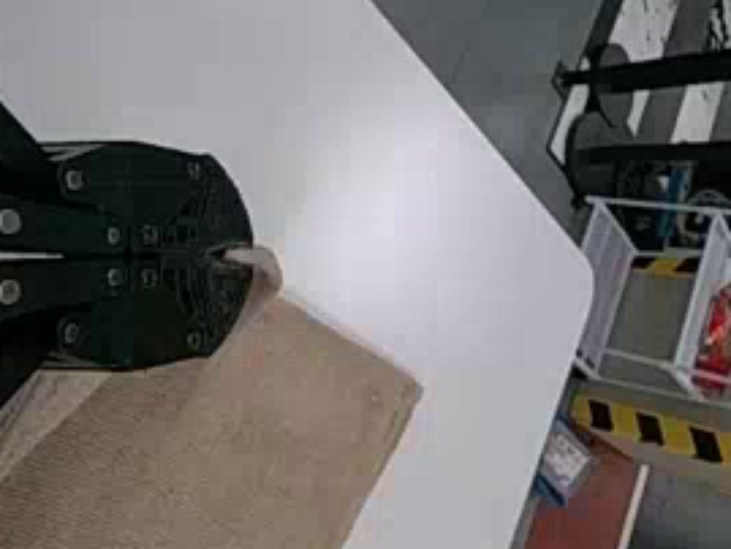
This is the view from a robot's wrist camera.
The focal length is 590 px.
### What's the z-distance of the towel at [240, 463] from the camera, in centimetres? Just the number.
33.4

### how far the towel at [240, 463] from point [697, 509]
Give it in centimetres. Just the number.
388.6

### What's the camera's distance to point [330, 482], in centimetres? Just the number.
37.2

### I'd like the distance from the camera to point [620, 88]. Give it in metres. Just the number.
2.046

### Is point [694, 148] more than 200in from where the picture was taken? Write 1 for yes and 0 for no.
0

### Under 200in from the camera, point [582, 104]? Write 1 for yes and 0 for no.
1

